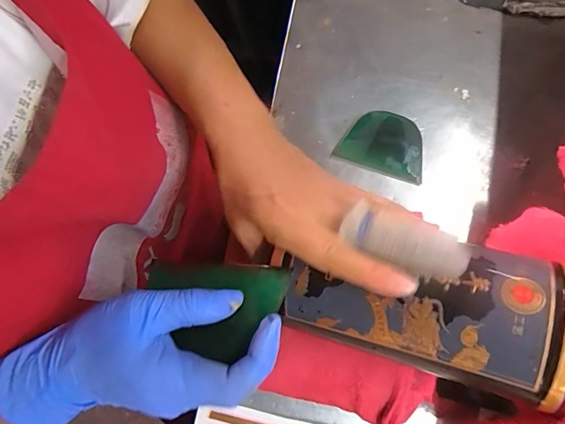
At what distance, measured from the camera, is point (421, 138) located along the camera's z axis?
1.274 ft

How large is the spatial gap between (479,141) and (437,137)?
0.04 m

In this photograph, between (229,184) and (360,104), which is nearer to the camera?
(229,184)

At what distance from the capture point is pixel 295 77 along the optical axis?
0.41 meters

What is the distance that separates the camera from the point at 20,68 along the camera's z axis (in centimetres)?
21.7

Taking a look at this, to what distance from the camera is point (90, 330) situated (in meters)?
0.23

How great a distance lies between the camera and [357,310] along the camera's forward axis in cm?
23.7

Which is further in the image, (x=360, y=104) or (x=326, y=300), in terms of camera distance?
(x=360, y=104)

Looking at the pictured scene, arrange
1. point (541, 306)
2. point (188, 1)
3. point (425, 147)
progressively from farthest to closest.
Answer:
point (425, 147) → point (188, 1) → point (541, 306)

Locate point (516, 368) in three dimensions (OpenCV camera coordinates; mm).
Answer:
(116, 78, 208)

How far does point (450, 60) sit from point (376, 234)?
0.888ft

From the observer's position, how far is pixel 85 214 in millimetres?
240

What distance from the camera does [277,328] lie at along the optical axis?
0.22 metres

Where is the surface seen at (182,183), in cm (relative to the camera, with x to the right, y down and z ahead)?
(-8.4, -2.4, 35.3)

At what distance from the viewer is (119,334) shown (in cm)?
22.5

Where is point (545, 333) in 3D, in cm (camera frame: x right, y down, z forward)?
(12.7, 5.9, 20.2)

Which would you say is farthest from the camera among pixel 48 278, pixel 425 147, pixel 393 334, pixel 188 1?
pixel 425 147

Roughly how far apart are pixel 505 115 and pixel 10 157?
15.69 inches

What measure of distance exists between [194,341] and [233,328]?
22 mm

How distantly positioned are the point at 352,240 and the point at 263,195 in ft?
0.20

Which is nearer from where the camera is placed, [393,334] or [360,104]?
[393,334]

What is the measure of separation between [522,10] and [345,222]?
0.35 meters

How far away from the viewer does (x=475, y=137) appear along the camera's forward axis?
39.0cm
